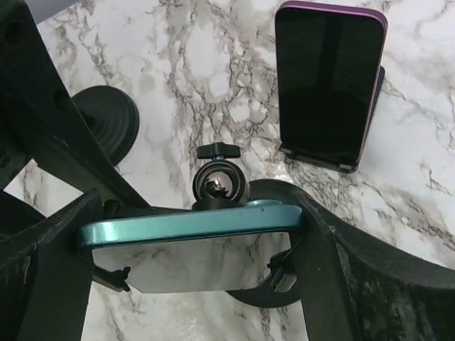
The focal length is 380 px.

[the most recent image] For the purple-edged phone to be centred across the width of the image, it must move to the left.
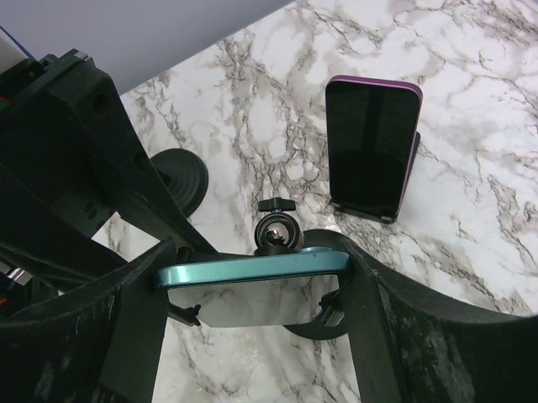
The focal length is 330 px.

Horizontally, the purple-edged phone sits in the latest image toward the right.
